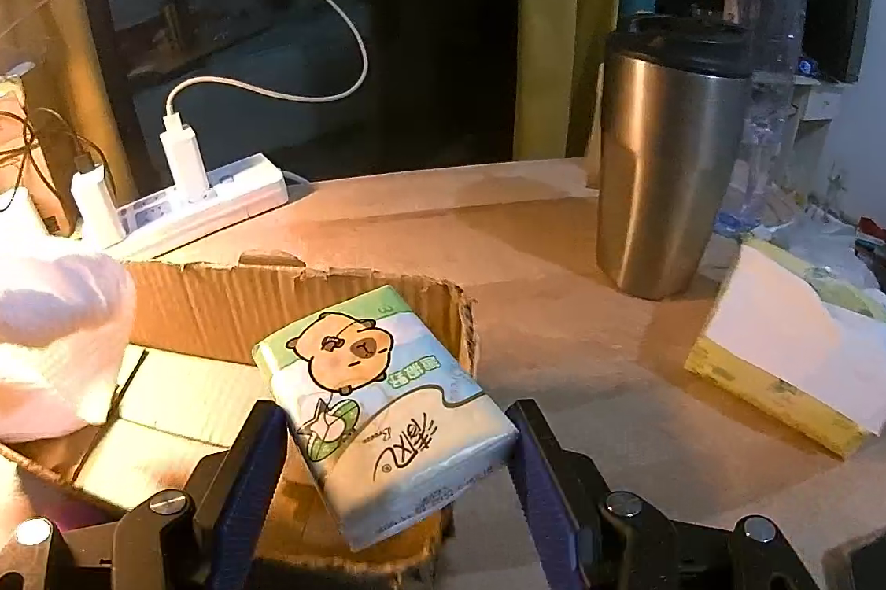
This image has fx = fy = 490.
The tissue pack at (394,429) is fixed in place; which horizontal direction should the power strip be shifted to reach it?
Answer: right
Does the tissue pack stay within the width that fits between gripper fingers opened to 2 cm? Yes or no?
Answer: no
If the tissue pack were slid to the power strip, which way would it move in the image, down or up?
Answer: up
